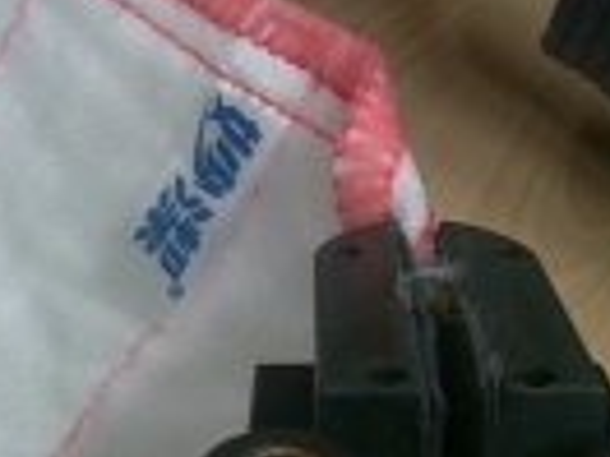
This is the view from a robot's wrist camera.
(1) Could you tell me how far apart pixel (136, 376) and pixel (487, 20) really are in centimetres?
Solution: 11.6
(2) How far is pixel (515, 265) from me, looking through this camera in centimetres?
Solution: 9.8
(3) Report the depth value at pixel (85, 94). I need it in centimetres.
Solution: 17.2
